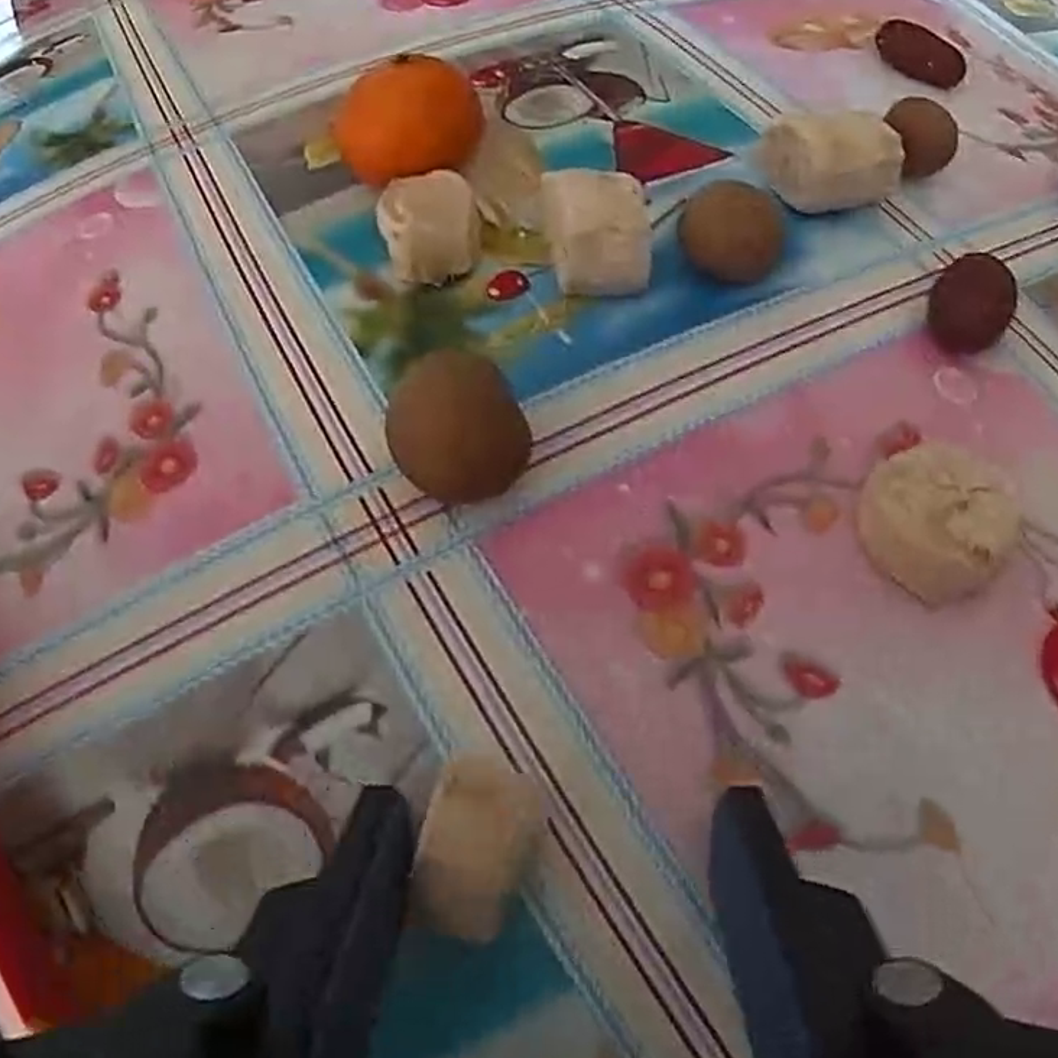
Treating the picture as a map oriented with south at the top, which is further south: the brown round fruit located at [457, 425] or the orange located at [408, 119]?
the orange

Sweeping your gaze up the frame from its lower edge, which would you notice first, the brown round fruit located at [457, 425] or the orange located at [408, 119]?
the brown round fruit

